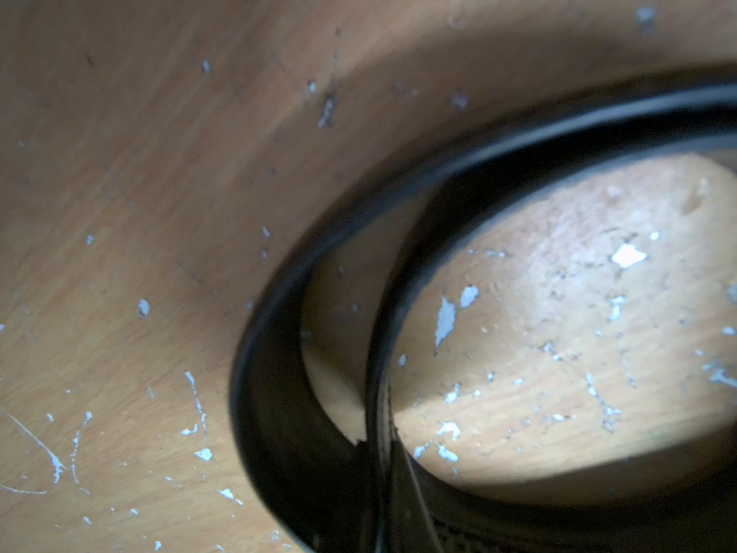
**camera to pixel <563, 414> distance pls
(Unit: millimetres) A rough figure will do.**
Approx. 95 mm

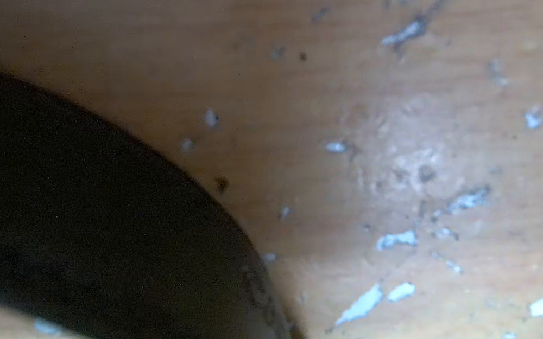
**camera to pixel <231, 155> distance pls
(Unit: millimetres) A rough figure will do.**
Approx. 66 mm

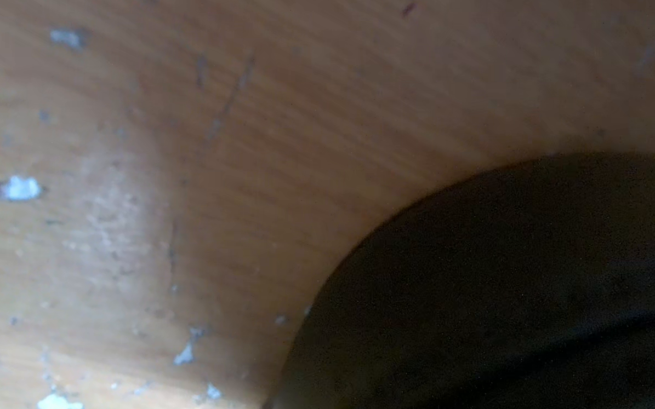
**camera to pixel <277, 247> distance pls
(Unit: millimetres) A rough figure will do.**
Approx. 70 mm

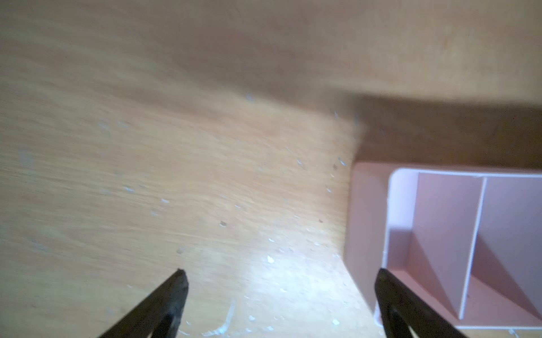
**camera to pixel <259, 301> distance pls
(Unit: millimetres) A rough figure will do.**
Approx. 220 mm

